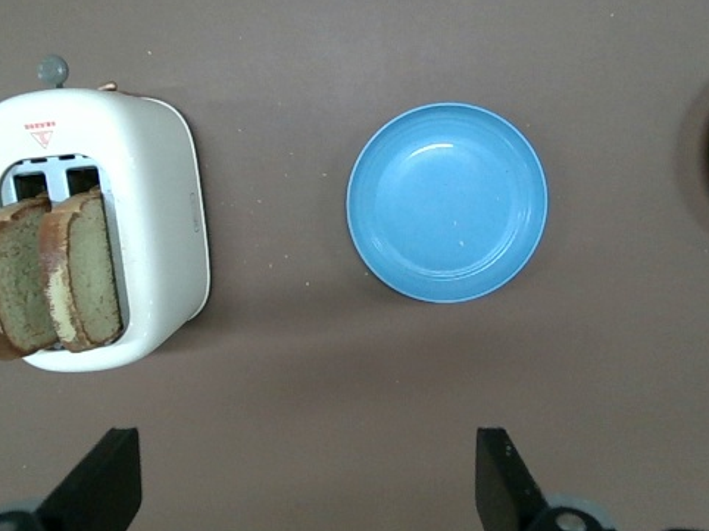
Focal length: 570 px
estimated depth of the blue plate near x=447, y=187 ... 0.578 metres
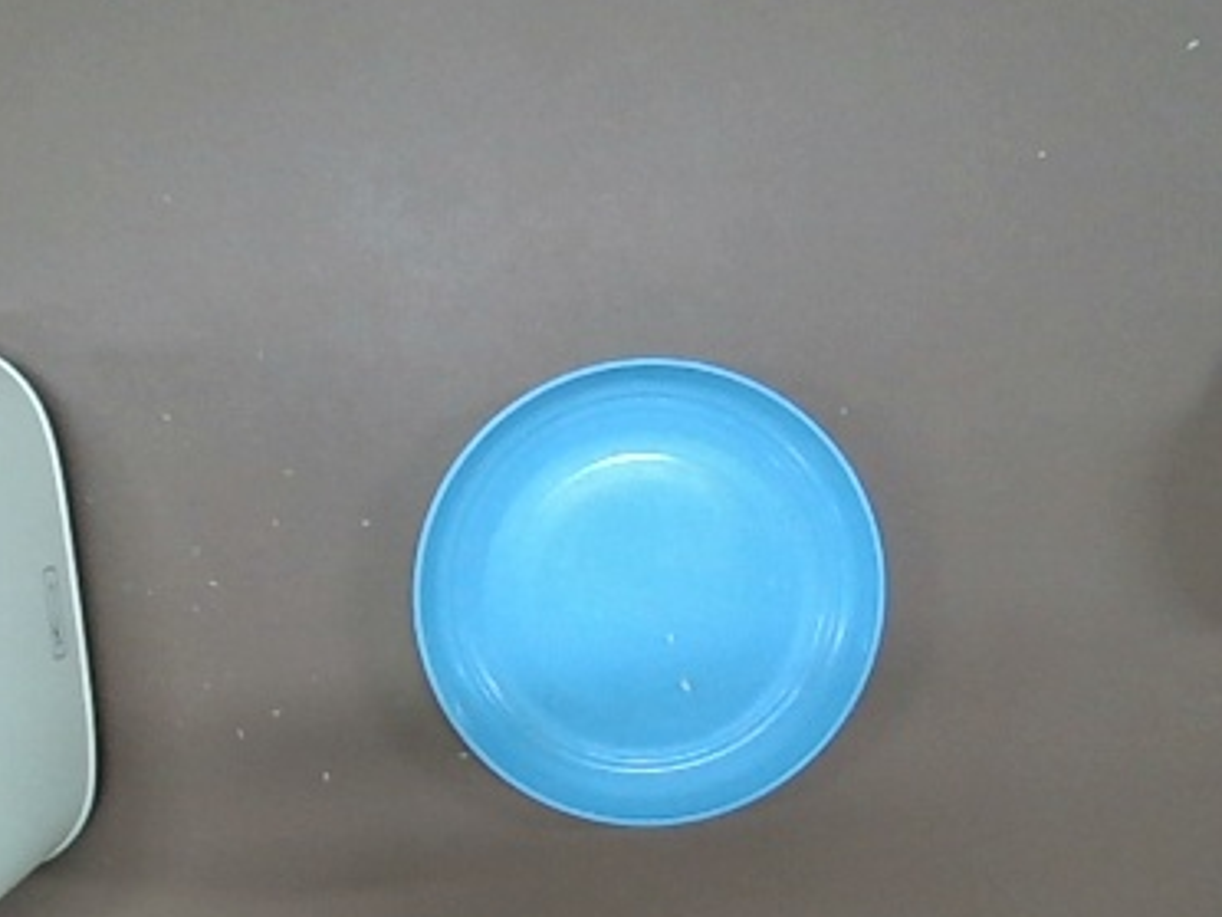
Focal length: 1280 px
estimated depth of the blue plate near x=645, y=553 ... 0.551 metres
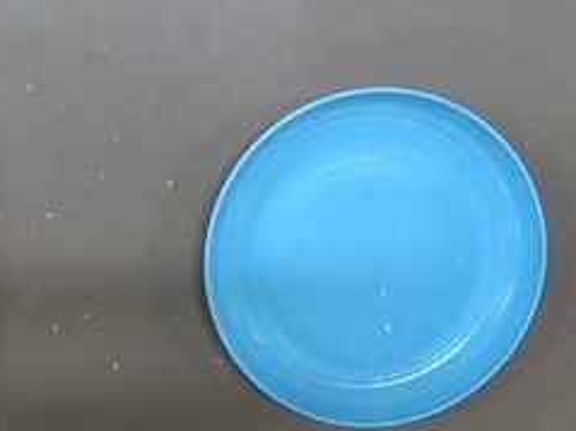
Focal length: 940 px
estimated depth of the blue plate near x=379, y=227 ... 0.550 metres
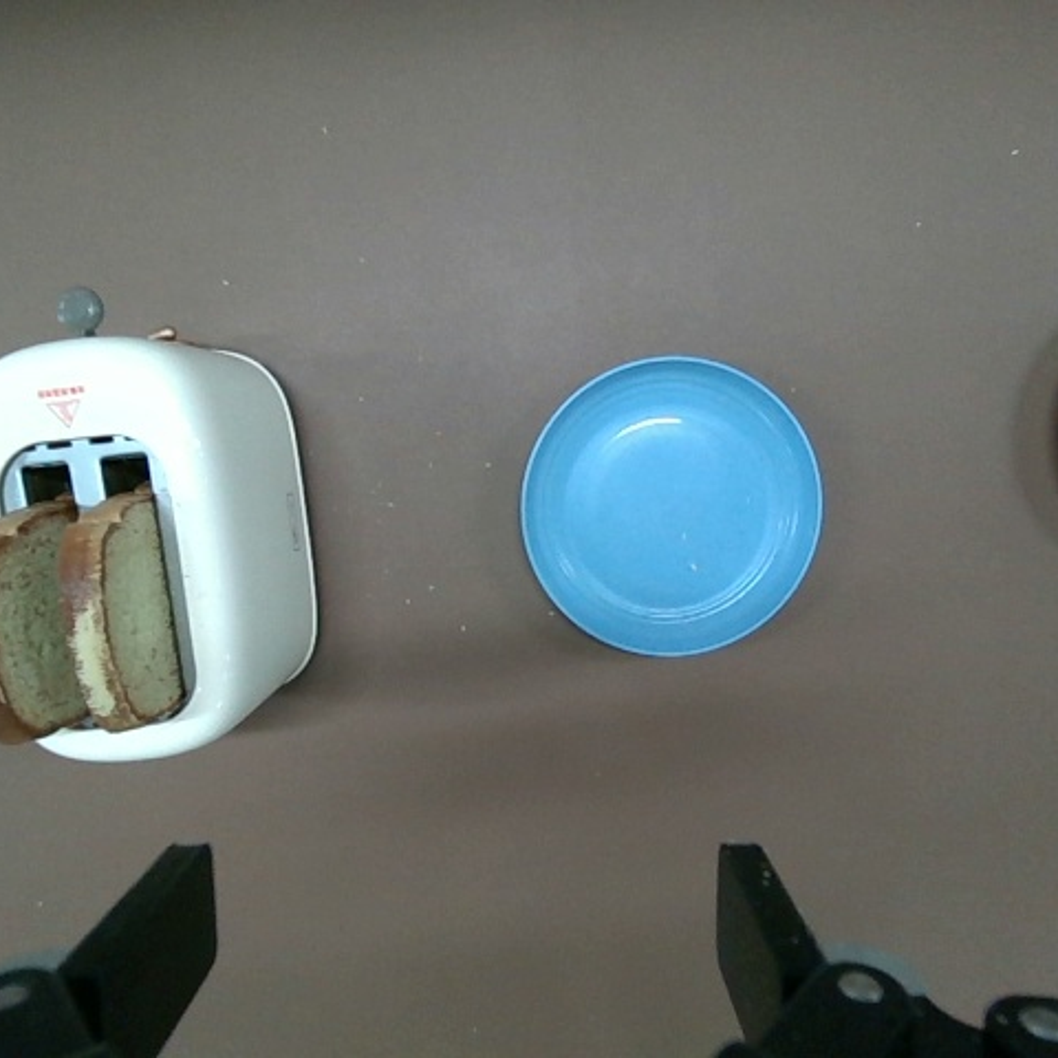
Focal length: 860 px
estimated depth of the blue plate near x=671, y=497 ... 0.579 metres
